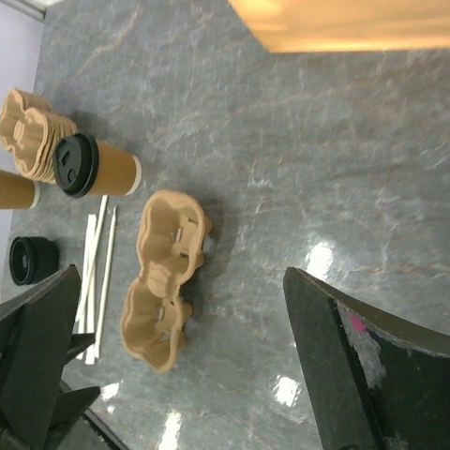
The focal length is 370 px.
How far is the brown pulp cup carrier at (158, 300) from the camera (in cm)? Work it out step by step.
Real size ≈ 20.6 cm
Endpoints: (145, 360), (182, 194)
Size in the image = √((182 − 145)² + (360 − 194)²) = 170 px
Depth = focal length × real size ÷ size in the image = 370 × 20.6 ÷ 170 = 44.8 cm
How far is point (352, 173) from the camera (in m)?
0.34
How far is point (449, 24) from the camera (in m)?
0.26
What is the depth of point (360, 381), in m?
0.09
